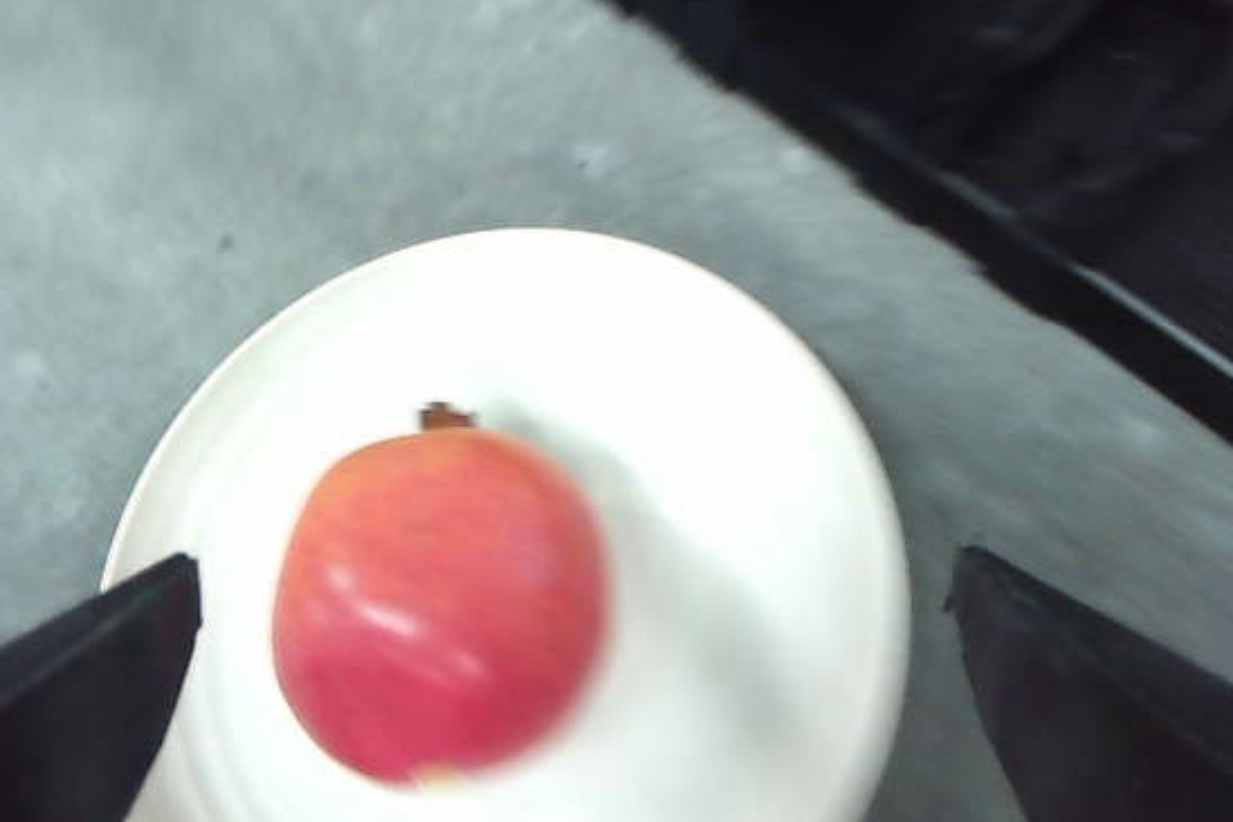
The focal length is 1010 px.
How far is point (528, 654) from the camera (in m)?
0.211
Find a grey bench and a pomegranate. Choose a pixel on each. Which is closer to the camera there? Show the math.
Grey bench: pixel (108, 142), depth ≈ 36.8 cm
Pomegranate: pixel (443, 603), depth ≈ 20.6 cm
Depths: 20.6 < 36.8
Closer: pomegranate
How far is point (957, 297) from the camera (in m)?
0.289
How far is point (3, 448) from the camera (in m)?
0.320
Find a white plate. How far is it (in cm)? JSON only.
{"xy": [780, 481], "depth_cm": 25.8}
